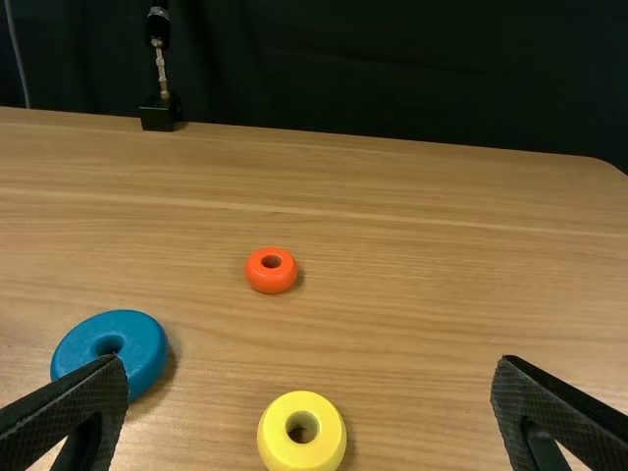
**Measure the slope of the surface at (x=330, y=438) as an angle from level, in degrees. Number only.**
1

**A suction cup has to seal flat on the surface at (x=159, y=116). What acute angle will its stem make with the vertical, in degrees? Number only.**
85

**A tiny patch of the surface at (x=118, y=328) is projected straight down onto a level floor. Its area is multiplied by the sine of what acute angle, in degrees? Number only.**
87

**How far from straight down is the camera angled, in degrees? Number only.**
54

